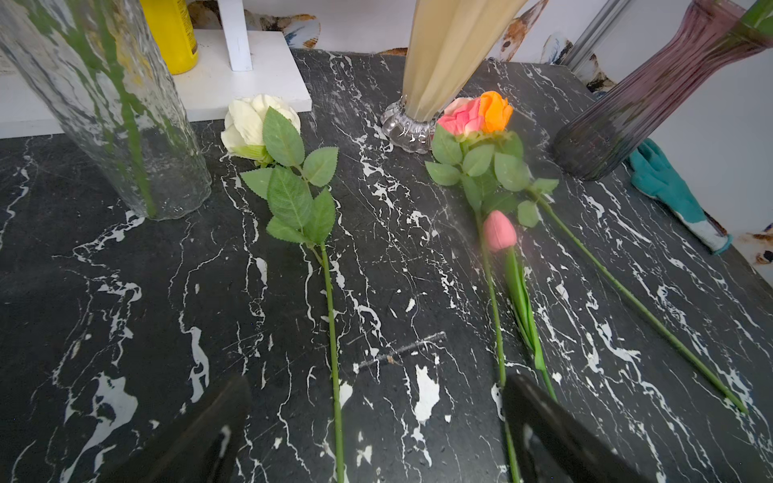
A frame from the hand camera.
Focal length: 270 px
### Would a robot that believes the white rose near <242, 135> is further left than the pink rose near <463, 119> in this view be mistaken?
no

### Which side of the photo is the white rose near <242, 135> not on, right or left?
right

